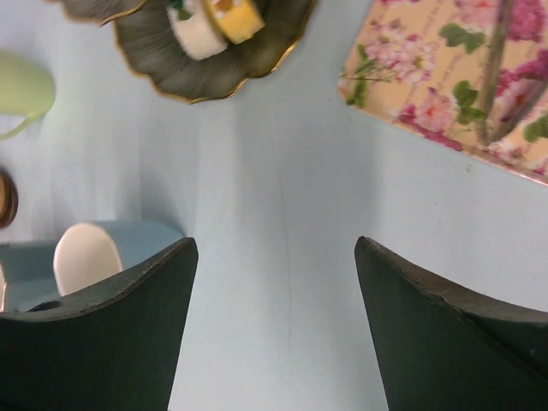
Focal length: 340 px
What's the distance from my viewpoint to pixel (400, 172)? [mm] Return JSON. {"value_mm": 301}
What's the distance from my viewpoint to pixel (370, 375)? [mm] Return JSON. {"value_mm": 315}
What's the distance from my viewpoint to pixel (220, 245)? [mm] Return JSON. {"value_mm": 370}
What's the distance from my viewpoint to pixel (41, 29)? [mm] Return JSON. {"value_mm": 467}
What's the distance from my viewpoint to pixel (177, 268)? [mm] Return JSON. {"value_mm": 123}
